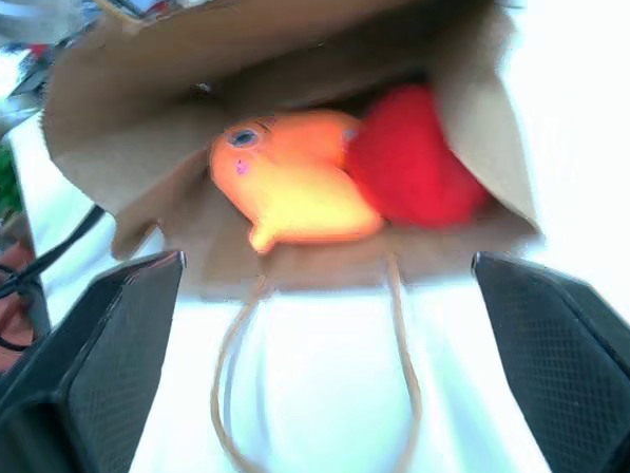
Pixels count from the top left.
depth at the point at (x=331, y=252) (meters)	0.225
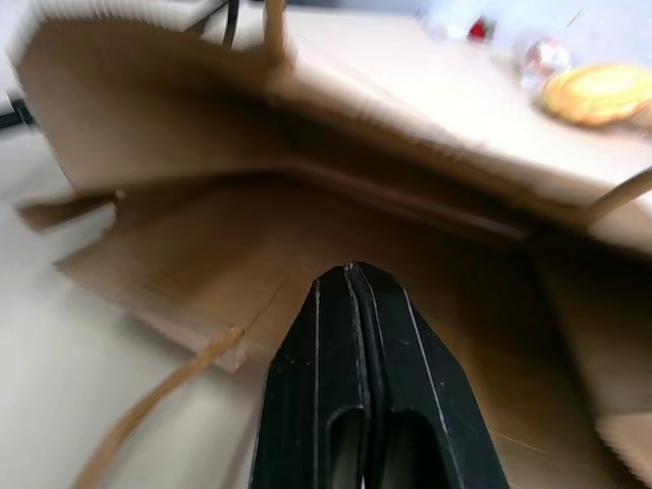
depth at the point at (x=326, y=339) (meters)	0.065
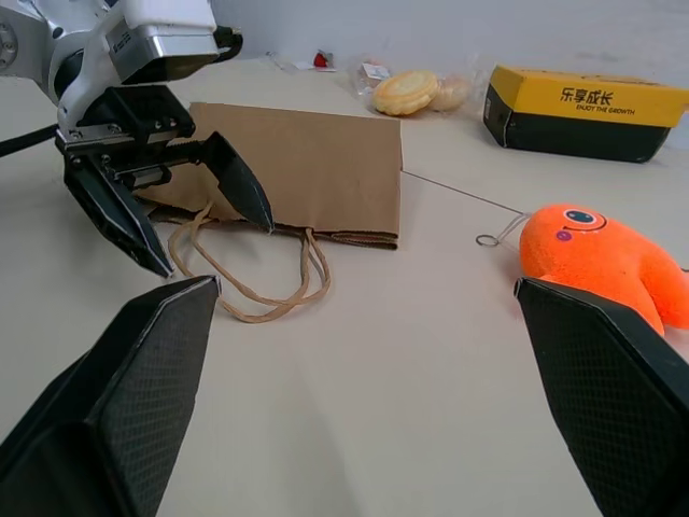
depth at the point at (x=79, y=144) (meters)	0.210
